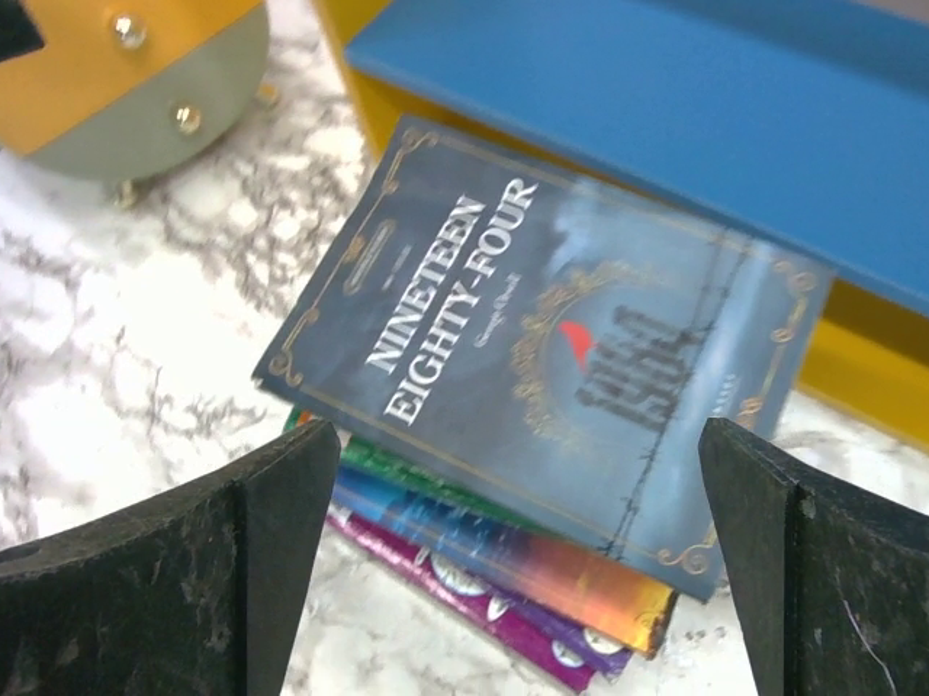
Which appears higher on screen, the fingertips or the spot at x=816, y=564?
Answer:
the fingertips
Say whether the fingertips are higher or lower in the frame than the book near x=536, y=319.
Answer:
lower
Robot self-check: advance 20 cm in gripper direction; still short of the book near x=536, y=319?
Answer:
nope
